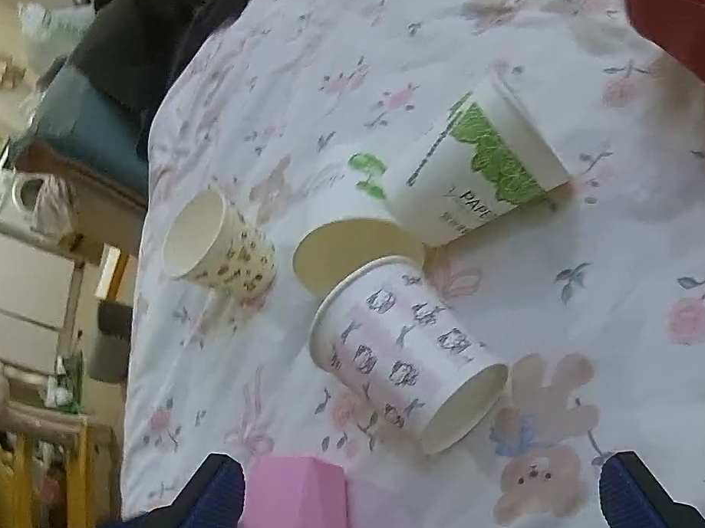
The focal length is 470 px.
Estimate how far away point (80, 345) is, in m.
1.93
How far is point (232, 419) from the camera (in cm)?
31.4
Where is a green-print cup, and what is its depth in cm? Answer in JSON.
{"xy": [485, 162], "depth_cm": 20.4}
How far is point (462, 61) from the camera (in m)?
0.32
